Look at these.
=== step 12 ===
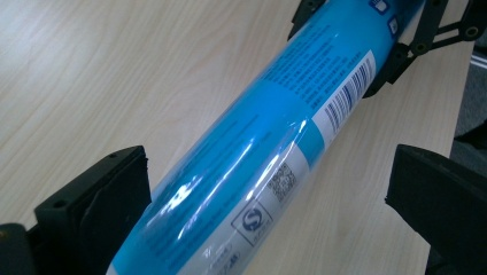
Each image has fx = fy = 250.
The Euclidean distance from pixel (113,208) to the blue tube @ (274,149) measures 6.9 cm.
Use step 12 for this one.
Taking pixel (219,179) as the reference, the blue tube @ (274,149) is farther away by 2.1 cm.
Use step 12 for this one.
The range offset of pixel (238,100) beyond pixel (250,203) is 4.0 cm.
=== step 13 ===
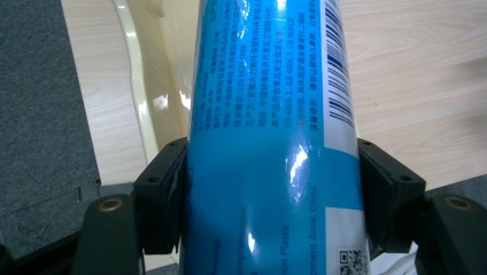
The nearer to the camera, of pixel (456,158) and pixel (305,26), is pixel (305,26).
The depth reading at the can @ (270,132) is 6.8 cm.
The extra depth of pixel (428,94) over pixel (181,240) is 31.4 cm.
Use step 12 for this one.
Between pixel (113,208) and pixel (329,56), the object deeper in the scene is pixel (329,56).
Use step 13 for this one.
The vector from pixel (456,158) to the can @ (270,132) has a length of 46.9 cm.
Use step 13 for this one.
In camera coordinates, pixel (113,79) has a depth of 32.6 cm.
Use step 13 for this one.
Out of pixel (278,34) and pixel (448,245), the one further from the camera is pixel (278,34).
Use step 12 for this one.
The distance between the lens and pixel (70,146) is 21.8 cm.
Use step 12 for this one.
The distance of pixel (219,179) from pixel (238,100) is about 5.4 cm.
